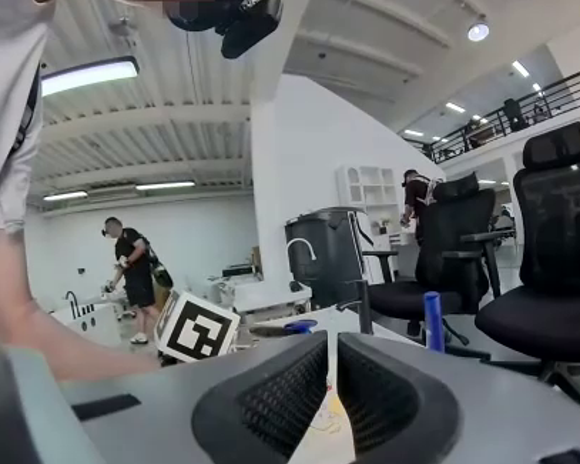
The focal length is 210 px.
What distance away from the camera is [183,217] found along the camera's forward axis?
16.729 feet

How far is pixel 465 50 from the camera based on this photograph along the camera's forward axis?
12.207 feet

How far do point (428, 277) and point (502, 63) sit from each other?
21.728 ft

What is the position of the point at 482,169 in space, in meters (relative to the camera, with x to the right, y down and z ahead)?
(5.308, -1.786, 4.400)

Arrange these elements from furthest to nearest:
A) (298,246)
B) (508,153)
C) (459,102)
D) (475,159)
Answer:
1. (459,102)
2. (475,159)
3. (508,153)
4. (298,246)

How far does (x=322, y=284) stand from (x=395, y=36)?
277.42 inches

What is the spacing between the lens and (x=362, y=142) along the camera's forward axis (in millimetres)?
3520

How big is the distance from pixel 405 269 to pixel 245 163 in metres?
3.534

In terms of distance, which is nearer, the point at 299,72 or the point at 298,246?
the point at 298,246

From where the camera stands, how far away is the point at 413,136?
23.517 ft

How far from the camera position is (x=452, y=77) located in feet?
14.508

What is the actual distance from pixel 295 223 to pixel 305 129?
2012 mm

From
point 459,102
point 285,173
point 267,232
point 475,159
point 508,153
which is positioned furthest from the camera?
point 459,102

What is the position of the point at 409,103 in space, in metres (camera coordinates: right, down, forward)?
(4.110, -4.653, 6.183)

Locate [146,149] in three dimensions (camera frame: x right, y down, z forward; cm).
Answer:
(-249.5, -136.0, 332.8)

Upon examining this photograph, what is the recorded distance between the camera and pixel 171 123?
2538 millimetres

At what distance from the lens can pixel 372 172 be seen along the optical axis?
3288mm

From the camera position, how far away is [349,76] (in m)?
5.902

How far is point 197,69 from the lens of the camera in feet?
6.127

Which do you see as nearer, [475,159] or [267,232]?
[267,232]

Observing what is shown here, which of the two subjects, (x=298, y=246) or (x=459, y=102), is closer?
(x=298, y=246)

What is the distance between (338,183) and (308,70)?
4.728m

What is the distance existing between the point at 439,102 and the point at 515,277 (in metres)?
5.956
